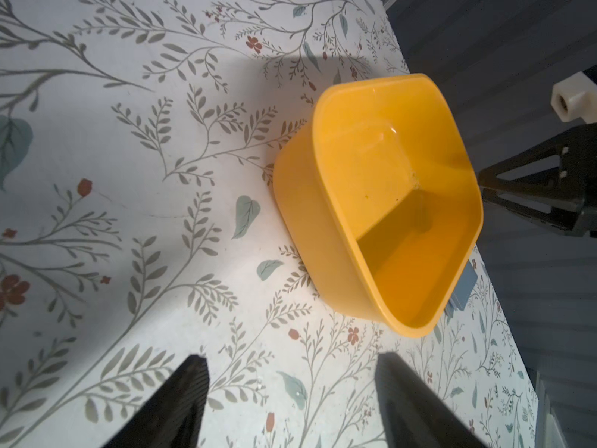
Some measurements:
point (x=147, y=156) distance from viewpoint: 142 mm
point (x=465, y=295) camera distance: 328 mm
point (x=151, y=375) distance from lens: 122 mm
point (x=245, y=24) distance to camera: 212 mm
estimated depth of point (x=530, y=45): 353 mm
